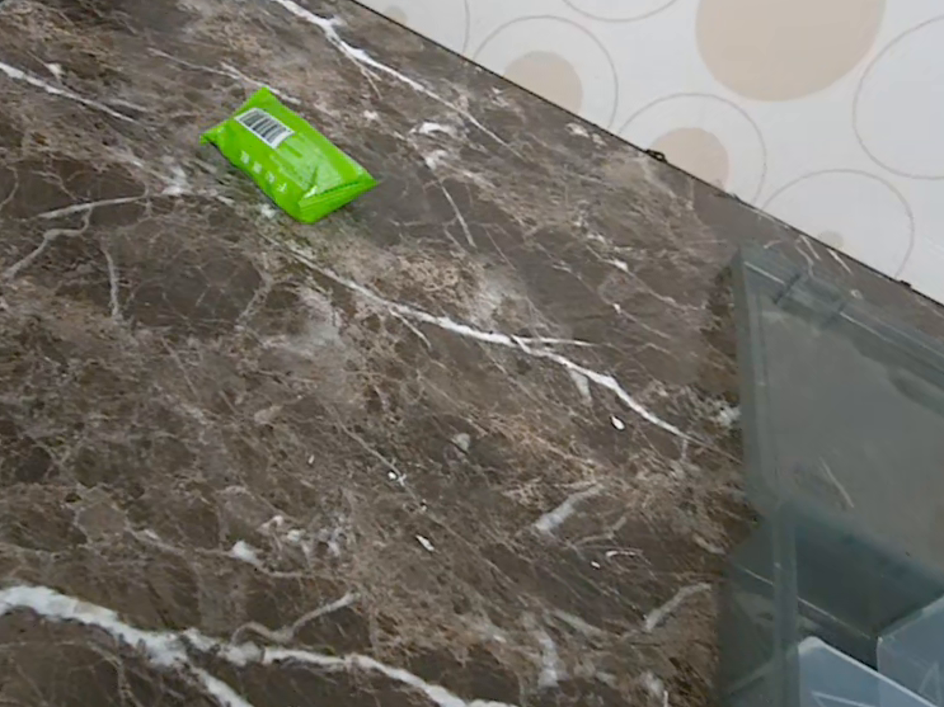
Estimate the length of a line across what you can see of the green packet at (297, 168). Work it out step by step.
Physical size ≈ 6.7 cm
Opposite edges: (234, 115), (342, 205)
Apparent size = √((342 − 234)² + (205 − 115)²) = 141 px
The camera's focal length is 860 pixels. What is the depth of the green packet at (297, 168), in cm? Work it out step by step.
Distance = focal length × physical size / apparent size = 860 × 6.7 / 141 = 40.9 cm
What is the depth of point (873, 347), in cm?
49.3
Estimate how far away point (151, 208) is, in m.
0.386
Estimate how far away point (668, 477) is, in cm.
38.8
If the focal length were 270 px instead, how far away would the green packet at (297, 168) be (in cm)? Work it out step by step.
Distance = focal length × physical size / apparent size = 270 × 6.7 / 141 = 12.8 cm
